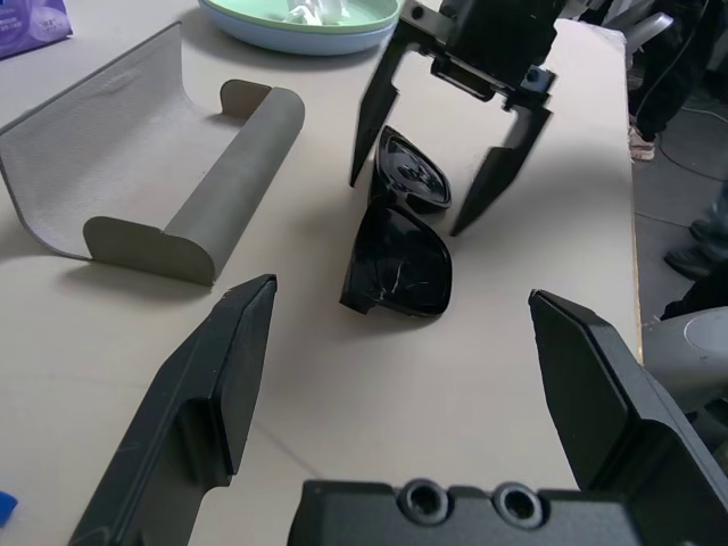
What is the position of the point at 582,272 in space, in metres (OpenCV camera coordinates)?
(0.128, -0.002, 0.259)

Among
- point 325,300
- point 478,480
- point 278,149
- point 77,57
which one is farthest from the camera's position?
point 77,57

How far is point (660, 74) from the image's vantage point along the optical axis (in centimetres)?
149.6

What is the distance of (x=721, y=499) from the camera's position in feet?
0.210

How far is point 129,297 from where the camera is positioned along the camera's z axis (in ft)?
0.664

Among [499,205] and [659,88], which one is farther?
[659,88]

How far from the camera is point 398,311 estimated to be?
210 mm

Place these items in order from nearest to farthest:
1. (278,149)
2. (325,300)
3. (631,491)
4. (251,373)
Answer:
(631,491), (251,373), (325,300), (278,149)

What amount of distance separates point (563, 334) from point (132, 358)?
16.2 centimetres

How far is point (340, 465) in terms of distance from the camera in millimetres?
166

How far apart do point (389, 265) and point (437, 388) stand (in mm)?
61

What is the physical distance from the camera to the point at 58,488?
5.81 inches

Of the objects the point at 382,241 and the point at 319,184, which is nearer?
the point at 382,241

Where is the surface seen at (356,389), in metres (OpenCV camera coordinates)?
(-0.002, 0.048, 0.188)

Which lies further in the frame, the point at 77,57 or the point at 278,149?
the point at 77,57

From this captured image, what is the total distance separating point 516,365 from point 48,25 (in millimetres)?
417

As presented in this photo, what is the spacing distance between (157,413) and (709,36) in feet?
6.332

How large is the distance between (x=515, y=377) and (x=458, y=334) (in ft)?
0.104

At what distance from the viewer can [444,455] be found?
17.4cm

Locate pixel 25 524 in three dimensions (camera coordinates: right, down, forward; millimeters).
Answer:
(-105, 78, 139)

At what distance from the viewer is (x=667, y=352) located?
39.7 centimetres

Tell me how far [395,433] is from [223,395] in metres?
0.112

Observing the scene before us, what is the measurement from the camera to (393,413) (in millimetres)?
183
